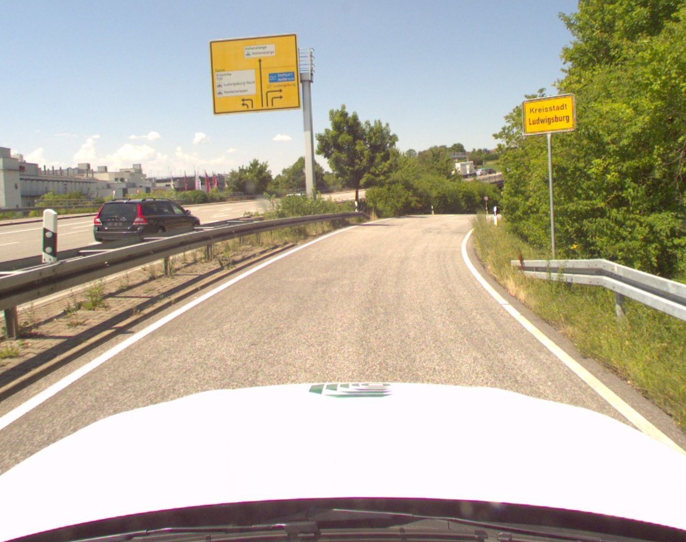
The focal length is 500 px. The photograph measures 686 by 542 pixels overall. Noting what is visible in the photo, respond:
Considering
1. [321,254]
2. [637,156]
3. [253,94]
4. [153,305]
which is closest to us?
[153,305]

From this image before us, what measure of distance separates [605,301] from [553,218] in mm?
4542

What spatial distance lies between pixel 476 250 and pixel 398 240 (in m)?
4.34

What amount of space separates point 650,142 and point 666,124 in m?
1.96

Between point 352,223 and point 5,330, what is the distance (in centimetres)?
2091

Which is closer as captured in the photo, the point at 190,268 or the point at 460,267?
the point at 190,268

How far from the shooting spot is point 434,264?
11.3m

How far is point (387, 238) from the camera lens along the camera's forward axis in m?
18.1

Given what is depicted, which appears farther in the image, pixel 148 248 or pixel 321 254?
pixel 321 254

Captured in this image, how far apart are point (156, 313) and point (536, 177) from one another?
864 cm

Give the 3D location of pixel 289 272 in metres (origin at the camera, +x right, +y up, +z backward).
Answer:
(-1.09, 0.01, -10.18)

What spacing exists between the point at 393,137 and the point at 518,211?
2841 centimetres

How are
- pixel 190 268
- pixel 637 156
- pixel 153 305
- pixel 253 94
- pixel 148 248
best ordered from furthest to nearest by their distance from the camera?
pixel 253 94, pixel 190 268, pixel 637 156, pixel 148 248, pixel 153 305

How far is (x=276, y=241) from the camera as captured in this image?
15.2 metres

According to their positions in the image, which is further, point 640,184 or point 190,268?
point 190,268

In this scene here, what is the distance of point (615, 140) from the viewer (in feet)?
27.8

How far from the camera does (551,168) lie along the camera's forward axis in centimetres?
924

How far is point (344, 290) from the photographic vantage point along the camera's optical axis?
828 cm

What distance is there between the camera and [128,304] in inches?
267

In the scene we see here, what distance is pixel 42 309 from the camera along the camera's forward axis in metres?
6.63

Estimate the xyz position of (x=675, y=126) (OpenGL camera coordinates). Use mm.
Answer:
(5077, 2166, -7387)

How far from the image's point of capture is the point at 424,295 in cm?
787

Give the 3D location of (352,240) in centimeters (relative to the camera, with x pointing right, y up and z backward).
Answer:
(30, 106, -1698)
